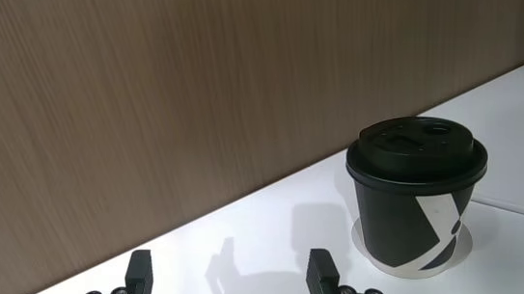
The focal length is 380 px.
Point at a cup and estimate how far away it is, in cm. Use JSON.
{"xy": [415, 168], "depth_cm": 23.0}
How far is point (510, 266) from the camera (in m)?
0.273
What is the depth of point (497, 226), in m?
0.310
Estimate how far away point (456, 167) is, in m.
0.227
